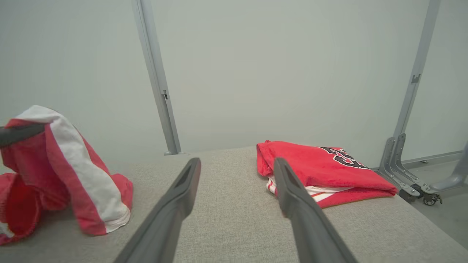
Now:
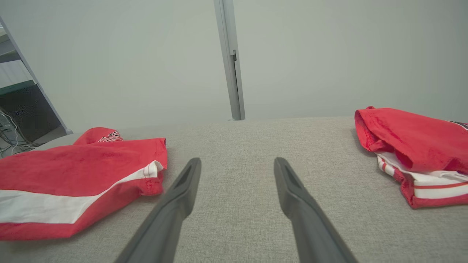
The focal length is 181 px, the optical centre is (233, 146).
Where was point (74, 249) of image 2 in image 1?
out of view
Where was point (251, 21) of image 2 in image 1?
[178, 67]
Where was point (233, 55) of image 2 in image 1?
[164, 94]
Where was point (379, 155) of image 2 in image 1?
[270, 178]
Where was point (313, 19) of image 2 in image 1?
[230, 68]
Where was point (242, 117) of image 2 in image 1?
[178, 151]
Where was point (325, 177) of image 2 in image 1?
[228, 201]
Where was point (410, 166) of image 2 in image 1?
hidden
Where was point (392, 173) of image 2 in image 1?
[273, 191]
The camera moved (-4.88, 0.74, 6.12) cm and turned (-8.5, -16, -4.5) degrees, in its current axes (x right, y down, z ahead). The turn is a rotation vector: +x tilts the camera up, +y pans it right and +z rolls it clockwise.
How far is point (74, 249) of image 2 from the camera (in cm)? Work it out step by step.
In image 1: out of view, so can't triangulate
Estimated depth ~ 19.2 cm
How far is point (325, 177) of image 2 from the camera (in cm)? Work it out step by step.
In image 1: (228, 201)
Lens distortion: small
With the camera's turn undone = (228, 201) rotated by (8.5, 16, 4.5) degrees = (276, 175)
Disparity in x = 276 - 325 = -49 px
Pixels from centre = 276 - 233 = 43 px
Depth = (focal length * move right - pixels from centre * move ahead) / disparity = (181 * (-4.88) - 43 * 6.12) / (-49) = (-883.28 - 263.16) / (-49) = -1146.44 / (-49) = 23.4 cm
